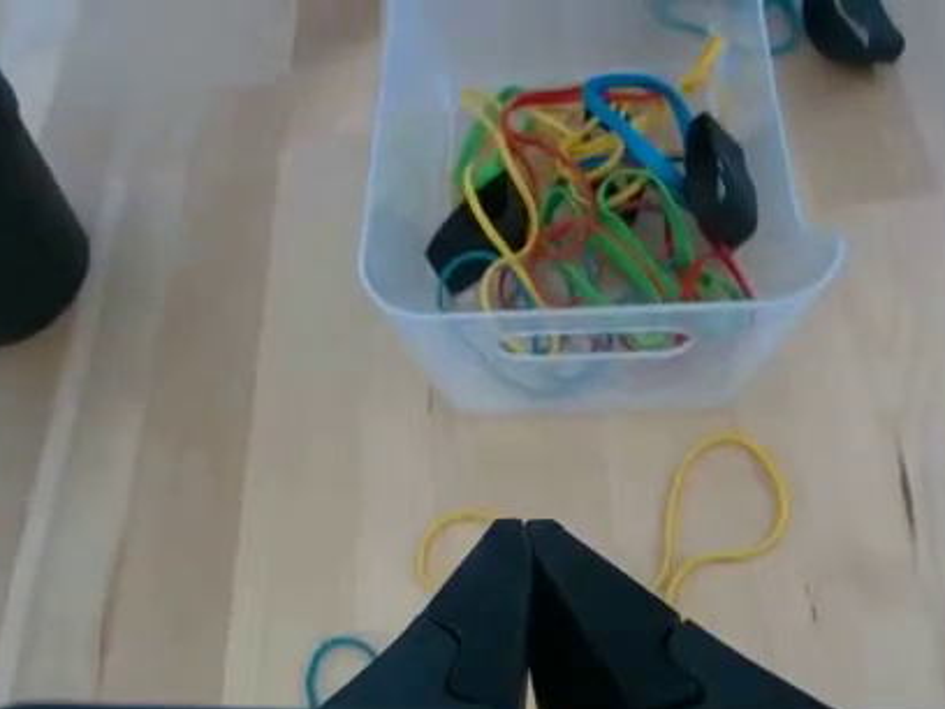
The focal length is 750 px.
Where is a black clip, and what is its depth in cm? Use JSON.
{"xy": [719, 184], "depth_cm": 27.2}
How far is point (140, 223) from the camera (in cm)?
36.6
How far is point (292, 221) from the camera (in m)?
0.350
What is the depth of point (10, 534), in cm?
30.6
